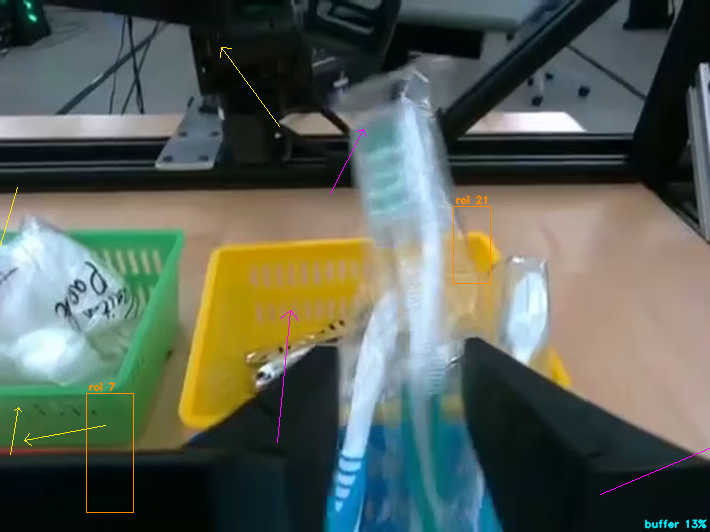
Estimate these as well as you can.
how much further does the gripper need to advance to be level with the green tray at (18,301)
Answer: 0.090 m
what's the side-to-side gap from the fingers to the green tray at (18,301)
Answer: left by 0.155 m
